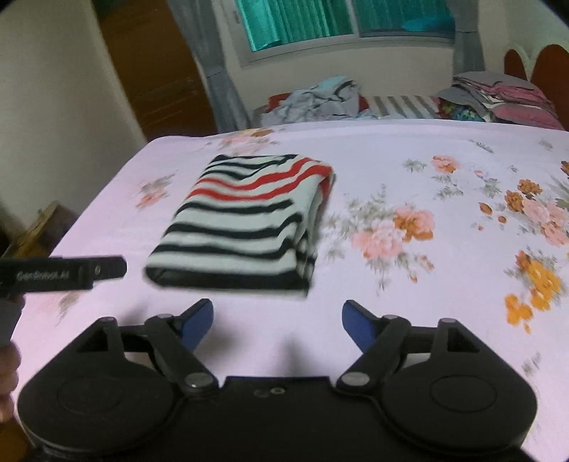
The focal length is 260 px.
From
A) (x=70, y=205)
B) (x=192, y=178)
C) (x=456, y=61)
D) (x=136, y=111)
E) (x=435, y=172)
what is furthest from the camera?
(x=136, y=111)

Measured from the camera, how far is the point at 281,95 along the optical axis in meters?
1.584

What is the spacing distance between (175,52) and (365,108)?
1.501 m

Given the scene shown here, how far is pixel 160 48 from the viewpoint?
1526mm

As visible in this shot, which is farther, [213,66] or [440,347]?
[213,66]

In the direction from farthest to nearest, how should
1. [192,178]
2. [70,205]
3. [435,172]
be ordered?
[70,205], [192,178], [435,172]

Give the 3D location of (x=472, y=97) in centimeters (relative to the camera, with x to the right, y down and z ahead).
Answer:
(88.5, -66.3, 83.7)

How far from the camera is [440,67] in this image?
1.291 metres

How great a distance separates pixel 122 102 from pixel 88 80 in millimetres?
448

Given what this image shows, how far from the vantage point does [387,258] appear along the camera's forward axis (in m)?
0.275

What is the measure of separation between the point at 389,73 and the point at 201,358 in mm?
1943

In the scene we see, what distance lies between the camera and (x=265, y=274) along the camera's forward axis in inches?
10.81

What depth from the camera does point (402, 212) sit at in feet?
1.047

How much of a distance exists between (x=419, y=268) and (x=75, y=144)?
2354 millimetres

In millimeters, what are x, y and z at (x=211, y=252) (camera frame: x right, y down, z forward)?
(-80, 13, 303)

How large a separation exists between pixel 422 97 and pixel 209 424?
196.5 centimetres

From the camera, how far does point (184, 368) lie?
6.0 cm

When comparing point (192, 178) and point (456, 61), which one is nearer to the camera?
point (192, 178)

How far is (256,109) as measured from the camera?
5.959 ft

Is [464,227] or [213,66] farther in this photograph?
[213,66]

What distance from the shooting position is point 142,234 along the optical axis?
1.401ft

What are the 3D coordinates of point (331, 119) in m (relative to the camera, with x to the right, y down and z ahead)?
(0.262, -0.616, 1.224)

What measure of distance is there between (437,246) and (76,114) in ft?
8.067
